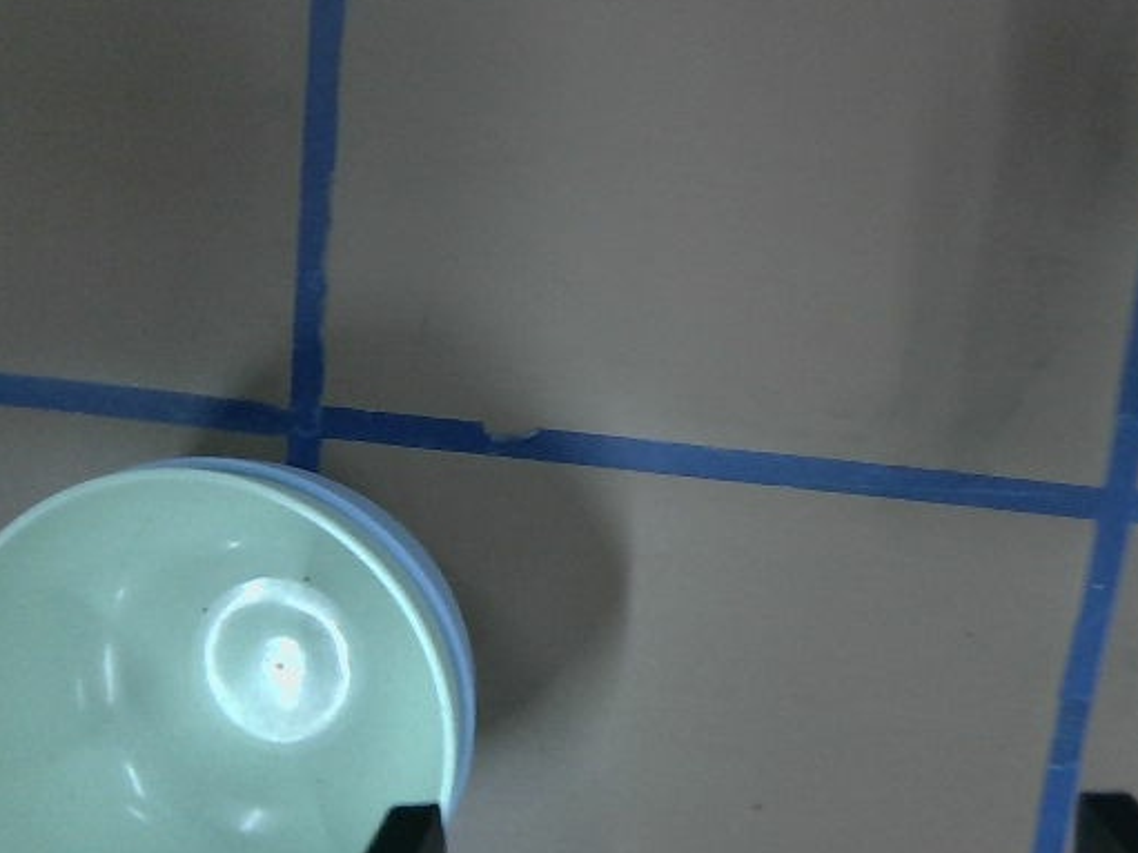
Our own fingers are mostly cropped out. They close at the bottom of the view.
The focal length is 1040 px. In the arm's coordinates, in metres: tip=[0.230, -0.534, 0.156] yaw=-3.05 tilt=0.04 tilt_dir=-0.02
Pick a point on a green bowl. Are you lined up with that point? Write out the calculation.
Green bowl: at (214, 664)
Spot straight below the gripper: (739, 581)
Offset right in the picture ≈ -0.161 m
Offset up in the picture ≈ -0.021 m
Picture right, in the arm's axes = (cos(yaw), sin(yaw)) = (cos(-3.05), sin(-3.05)) = (-0.996, -0.091)
Picture up, in the arm's axes = (-sin(yaw), cos(yaw)) = (0.091, -0.996)
Move = offset right × picture right + offset up × picture up = -0.161 × (-0.996, -0.091) + (-0.021) × (0.091, -0.996) = (0.158, 0.036) m
New position = tip + move = (0.230, -0.534) + (0.158, 0.036) = (0.388, -0.498) m
Length of the move = √(0.158² + 0.036²) = 0.162 m
Lined up (within 0.02 m)? 0.162 ≥ 0.02, so no
